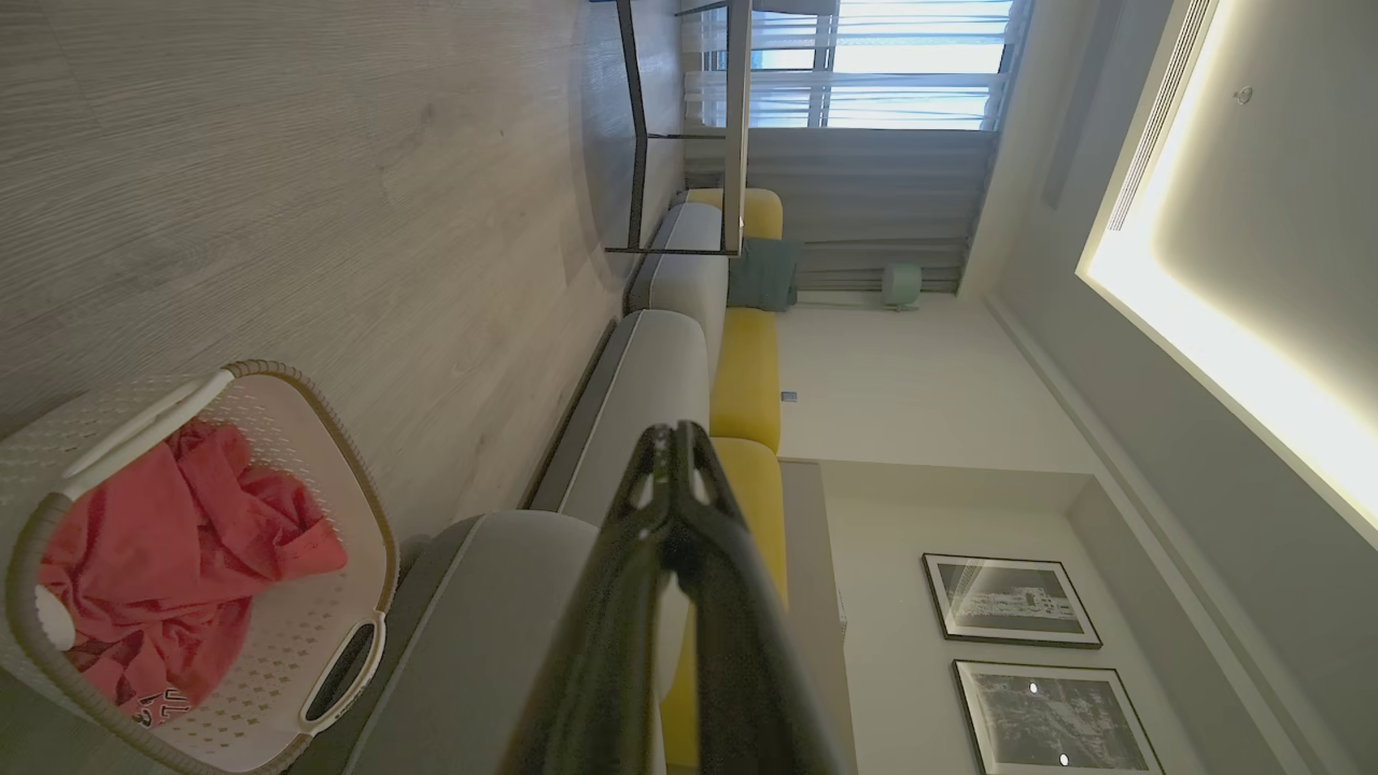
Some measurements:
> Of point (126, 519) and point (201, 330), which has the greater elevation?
point (126, 519)
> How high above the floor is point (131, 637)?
about 0.064 meters
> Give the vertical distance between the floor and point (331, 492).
about 0.114 meters
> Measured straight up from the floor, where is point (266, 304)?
about 0.000 meters
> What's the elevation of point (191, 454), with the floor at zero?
about 0.069 meters
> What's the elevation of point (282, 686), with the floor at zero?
about 0.110 meters
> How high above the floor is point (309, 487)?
about 0.098 meters
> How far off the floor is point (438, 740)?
about 0.197 meters
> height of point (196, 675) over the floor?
about 0.053 meters
